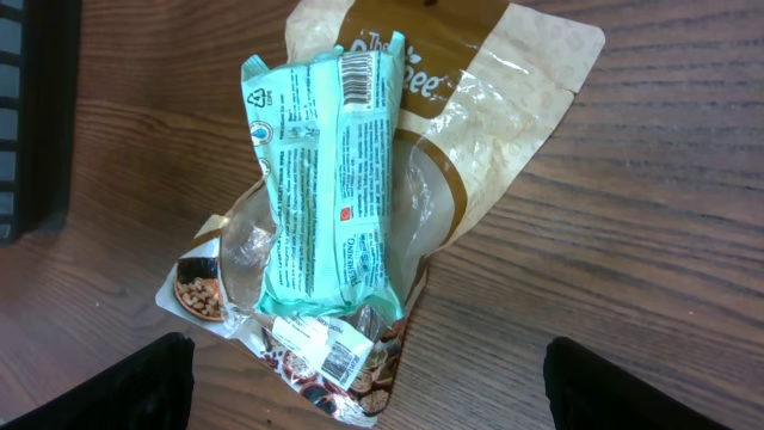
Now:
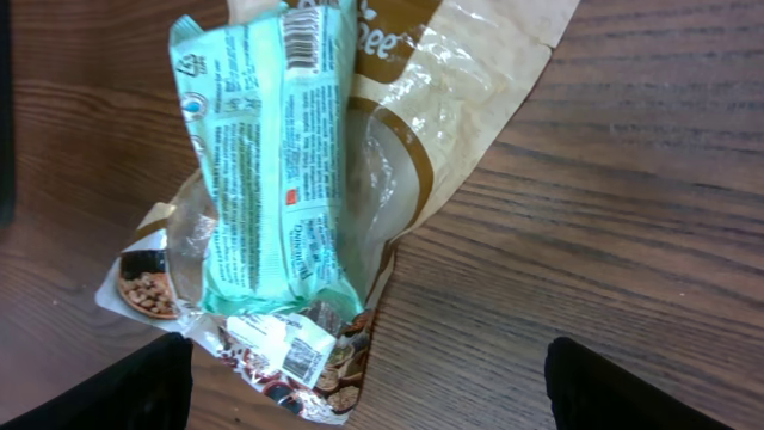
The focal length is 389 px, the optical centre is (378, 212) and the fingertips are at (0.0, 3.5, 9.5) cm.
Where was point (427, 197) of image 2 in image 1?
[461, 218]
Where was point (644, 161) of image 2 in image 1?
[655, 193]
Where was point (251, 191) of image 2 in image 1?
[309, 208]
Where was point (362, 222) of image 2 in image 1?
[401, 239]
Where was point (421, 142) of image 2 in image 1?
[458, 170]
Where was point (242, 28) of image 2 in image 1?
[305, 67]
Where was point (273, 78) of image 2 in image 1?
[331, 111]
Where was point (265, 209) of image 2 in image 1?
[320, 223]
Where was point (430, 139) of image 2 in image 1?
[465, 167]
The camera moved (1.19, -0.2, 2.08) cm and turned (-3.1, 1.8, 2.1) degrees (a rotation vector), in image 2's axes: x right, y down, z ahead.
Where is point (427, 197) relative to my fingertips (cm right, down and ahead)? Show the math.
Same point in image 1: (461, 218)
Lens distortion: small
Corrected for the turn = (461, 218) rotated by (3.1, -1.8, -2.1) degrees = (448, 194)
Disparity in x = 448 - 427 = 21 px
Pixels from centre = 448 - 378 = 70 px
Depth = (focal length * move right - pixels from centre * move ahead) / disparity = (389 * 1.19 - 70 * 2.08) / 21 = (462.91 - 145.6) / 21 = 317.31 / 21 = 15.1 cm
Right of the camera = (x - centre x) * depth / focal length = (427 - 378) * 15.1 / 389 = 1.9 cm
Down from the camera = (y - centre y) * depth / focal length = (197 - 212) * 15.1 / 389 = -0.6 cm
From the fingertips = (right, down, depth) - fingertips = (1.9, -0.6, 15.1) - (0.0, 3.5, 9.5) = (1.9, -4.1, 5.6) cm
Is that point where the fingertips would close? no
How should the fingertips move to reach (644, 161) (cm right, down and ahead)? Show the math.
Same point in image 1: (655, 193)
Lens distortion: small
Corrected for the turn = (655, 193) rotated by (3.1, -1.8, -2.1) degrees = (637, 163)
Disparity in x = 637 - 644 = -7 px, too small to triangulate
Depth: about 13.2 cm
Right of the camera = (x - centre x) * depth / focal length = (644 - 378) * 13.2 / 389 = 9.0 cm
Down from the camera = (y - centre y) * depth / focal length = (161 - 212) * 13.2 / 389 = -1.7 cm
From the fingertips = (right, down, depth) - fingertips = (9.0, -1.7, 13.2) - (0.0, 3.5, 9.5) = (9.0, -5.2, 3.7) cm
Is that point where the fingertips would close? no
